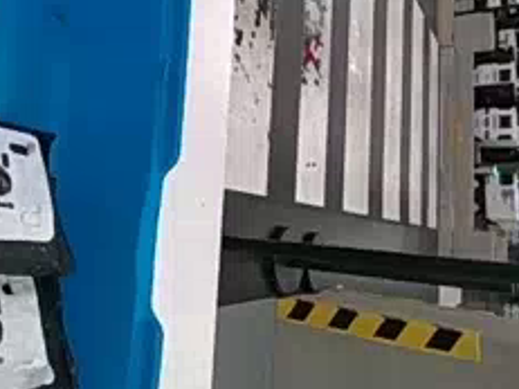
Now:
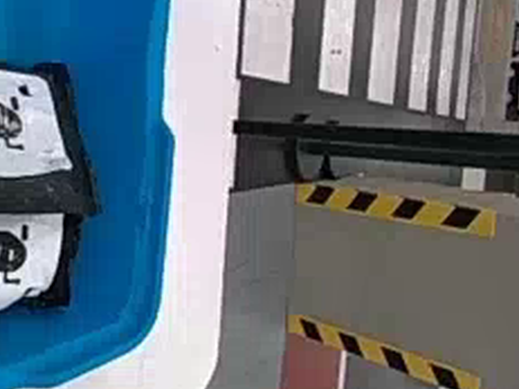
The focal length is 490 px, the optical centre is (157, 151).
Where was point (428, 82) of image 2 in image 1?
[399, 192]
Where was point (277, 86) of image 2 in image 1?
[256, 199]
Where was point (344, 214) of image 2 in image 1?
[326, 333]
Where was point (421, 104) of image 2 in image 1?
[394, 214]
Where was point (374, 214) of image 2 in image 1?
[355, 334]
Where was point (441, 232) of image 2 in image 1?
[425, 355]
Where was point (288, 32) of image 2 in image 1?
[265, 146]
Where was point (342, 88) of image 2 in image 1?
[318, 200]
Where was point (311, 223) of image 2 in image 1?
[292, 341]
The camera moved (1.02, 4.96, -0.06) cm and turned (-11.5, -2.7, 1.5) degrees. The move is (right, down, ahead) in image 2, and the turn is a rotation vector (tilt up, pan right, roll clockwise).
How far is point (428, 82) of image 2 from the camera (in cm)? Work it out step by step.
Match in image 1: (399, 192)
Lens distortion: small
Corrected for the turn = (399, 192) rotated by (11.5, 2.7, -1.5) degrees = (429, 86)
Disparity in y = 86 - 82 = 4 px, too small to triangulate
Depth by eye ≈ 394.0 cm
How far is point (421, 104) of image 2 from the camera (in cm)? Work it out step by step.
Match in image 1: (394, 214)
Lens distortion: small
Corrected for the turn = (394, 214) rotated by (11.5, 2.7, -1.5) degrees = (422, 109)
Disparity in y = 109 - 104 = 5 px, too small to triangulate
Depth by eye ≈ 385.9 cm
